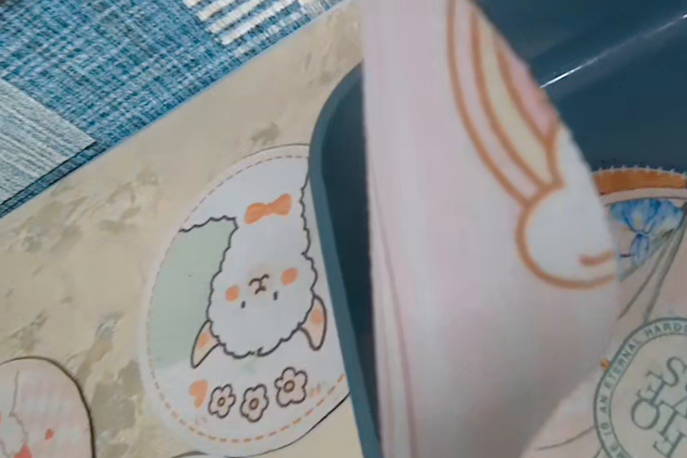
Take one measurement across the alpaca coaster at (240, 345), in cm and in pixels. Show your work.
True size ≈ 17.0 cm
Edge pixels: (212, 183), (257, 453)
Size in pixels = √((257 - 212)² + (453 - 183)²) = 274 px
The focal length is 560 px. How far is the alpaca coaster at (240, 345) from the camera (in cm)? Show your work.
Distance from the camera = focal length · true size / size in pixels = 560 · 17.0 / 274 = 34.7 cm
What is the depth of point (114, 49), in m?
0.425
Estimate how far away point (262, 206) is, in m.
0.368
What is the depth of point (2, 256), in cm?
45.3
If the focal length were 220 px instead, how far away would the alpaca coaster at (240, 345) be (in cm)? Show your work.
Distance from the camera = focal length · true size / size in pixels = 220 · 17.0 / 274 = 13.6 cm
